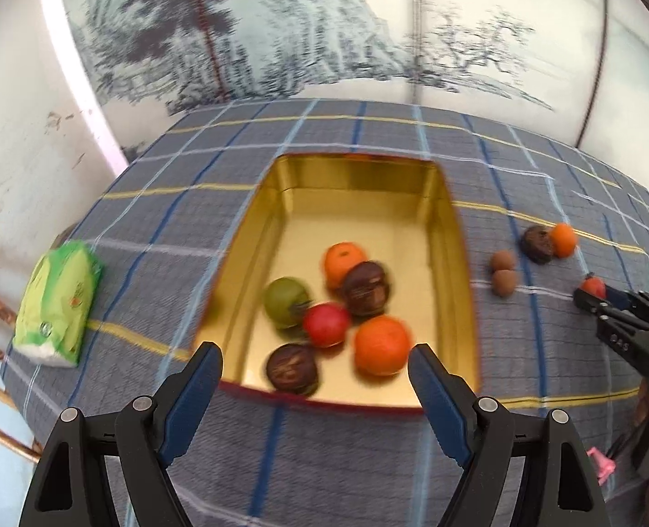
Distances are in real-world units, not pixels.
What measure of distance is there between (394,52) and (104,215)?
673 mm

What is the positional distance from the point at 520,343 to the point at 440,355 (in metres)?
0.077

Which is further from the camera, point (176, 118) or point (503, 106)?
point (176, 118)

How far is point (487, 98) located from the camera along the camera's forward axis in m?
0.514

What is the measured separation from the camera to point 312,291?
0.771 ft

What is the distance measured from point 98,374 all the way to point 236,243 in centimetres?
18.7

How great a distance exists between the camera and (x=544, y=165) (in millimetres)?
357

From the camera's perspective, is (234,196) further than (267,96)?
No

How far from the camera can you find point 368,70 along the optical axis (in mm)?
547

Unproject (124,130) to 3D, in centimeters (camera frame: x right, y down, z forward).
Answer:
(-67.7, -46.2, 69.8)

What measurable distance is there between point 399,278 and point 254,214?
0.139m

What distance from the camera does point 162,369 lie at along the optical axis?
0.631ft

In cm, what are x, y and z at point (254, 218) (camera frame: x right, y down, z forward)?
(-6.2, -4.1, 24.5)

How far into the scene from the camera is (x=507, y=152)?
373mm

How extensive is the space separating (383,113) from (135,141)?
0.821 meters

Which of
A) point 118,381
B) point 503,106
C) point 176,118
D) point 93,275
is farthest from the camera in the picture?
point 176,118

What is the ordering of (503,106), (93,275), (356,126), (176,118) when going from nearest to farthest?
1. (93,275)
2. (356,126)
3. (503,106)
4. (176,118)

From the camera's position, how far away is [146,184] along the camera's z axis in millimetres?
374

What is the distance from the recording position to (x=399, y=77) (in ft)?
1.802

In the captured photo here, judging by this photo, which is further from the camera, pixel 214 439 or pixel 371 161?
pixel 371 161

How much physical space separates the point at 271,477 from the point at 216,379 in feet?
0.353

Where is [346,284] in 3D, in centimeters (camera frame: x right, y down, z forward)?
(1.6, 1.5, 19.8)

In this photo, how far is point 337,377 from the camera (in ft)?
0.619
